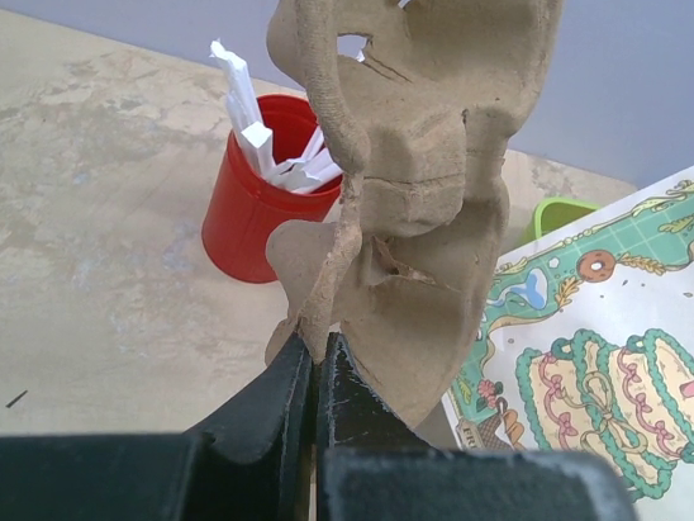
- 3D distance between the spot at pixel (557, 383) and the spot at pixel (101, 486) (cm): 29.3
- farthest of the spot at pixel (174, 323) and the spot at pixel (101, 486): spot at pixel (174, 323)
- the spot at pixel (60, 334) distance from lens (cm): 40.7
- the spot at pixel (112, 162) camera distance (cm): 50.3
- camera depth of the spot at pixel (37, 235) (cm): 43.9
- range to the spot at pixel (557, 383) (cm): 28.4
